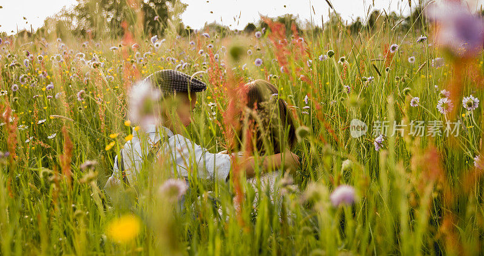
Input: Estimate the physical length of the flat cap seen at (175, 82) from the picture.
Output: About 0.9 feet
Input: Sanity check: how long is the white shirt really?
Output: About 1.3 feet
Input: In terms of distance to the camera, which is greater: the white shirt or the flat cap seen at (175, 82)?
Output: The flat cap
